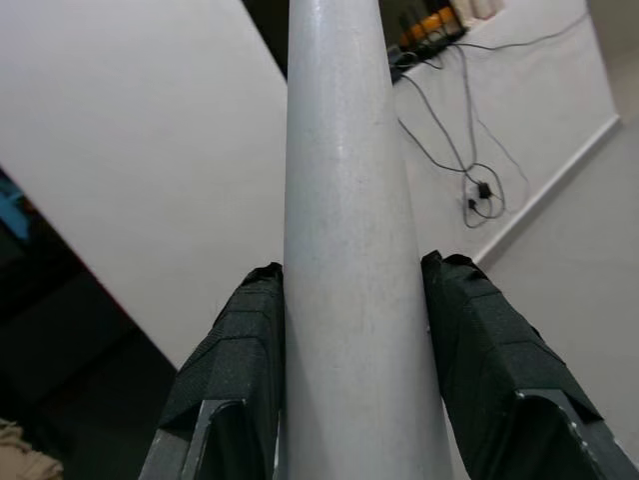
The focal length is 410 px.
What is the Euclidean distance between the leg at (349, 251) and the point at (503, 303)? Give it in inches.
It comes to 1.2 in.
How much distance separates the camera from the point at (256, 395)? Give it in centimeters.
Close to 6.2 cm.
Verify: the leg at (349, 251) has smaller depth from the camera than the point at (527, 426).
No.
